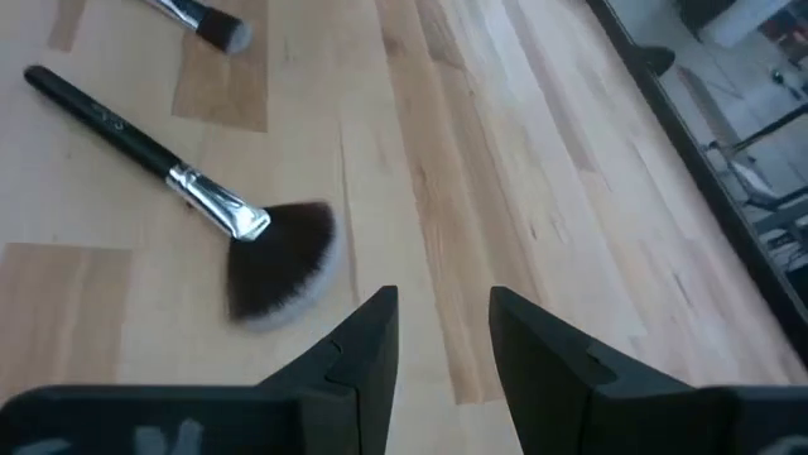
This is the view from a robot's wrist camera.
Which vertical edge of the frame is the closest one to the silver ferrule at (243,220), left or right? Left.
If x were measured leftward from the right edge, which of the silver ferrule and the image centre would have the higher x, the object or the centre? The object.
